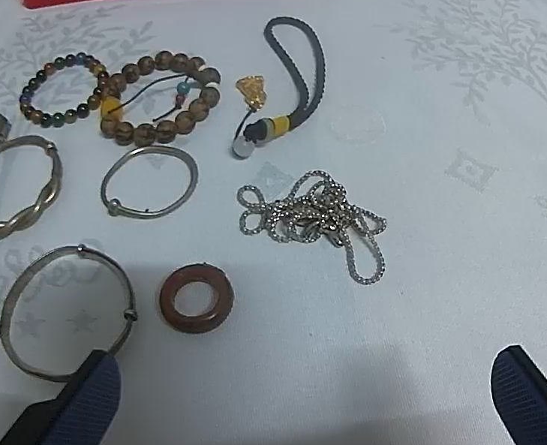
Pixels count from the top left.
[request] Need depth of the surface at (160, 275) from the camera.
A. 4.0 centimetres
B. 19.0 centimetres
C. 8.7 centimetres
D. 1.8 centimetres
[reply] B
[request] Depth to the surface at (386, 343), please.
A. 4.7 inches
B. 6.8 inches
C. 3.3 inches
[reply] B
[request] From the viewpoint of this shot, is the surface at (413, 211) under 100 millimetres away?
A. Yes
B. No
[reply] B
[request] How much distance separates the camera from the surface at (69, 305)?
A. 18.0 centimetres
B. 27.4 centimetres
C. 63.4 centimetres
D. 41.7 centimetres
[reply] A
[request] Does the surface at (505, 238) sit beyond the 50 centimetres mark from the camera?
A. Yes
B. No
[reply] B
